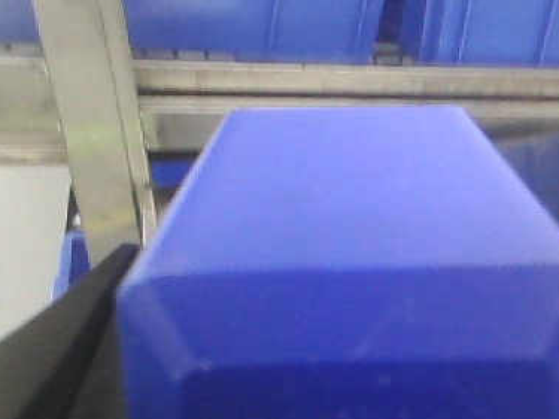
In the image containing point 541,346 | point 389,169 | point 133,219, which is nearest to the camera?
point 541,346

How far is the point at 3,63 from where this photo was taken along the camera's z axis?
0.629 metres

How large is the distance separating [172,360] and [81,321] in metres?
0.033

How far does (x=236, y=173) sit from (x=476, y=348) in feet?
0.147

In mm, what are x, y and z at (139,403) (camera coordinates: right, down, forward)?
(-13, 18, 72)

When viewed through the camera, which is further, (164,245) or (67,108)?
(67,108)

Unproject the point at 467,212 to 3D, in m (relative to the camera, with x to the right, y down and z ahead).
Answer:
(0.021, 0.000, 0.080)

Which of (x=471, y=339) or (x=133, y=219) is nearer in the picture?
(x=471, y=339)

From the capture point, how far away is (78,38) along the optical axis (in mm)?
576

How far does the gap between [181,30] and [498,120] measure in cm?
32.6

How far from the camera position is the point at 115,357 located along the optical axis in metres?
0.095

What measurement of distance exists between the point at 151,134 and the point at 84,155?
57mm

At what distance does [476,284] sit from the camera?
6.7 centimetres

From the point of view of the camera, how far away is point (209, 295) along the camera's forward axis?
0.070 meters

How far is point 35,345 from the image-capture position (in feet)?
0.296

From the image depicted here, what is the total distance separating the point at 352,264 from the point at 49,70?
0.559 m

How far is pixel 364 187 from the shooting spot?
9.1 cm

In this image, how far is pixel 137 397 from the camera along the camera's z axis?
0.237ft

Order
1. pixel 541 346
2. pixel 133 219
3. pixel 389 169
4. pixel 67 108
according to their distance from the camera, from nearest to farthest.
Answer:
pixel 541 346 → pixel 389 169 → pixel 67 108 → pixel 133 219

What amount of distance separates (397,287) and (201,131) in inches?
23.39

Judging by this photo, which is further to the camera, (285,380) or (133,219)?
(133,219)

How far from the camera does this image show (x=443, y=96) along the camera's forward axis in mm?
725

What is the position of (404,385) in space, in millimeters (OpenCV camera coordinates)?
(11, 15, 66)
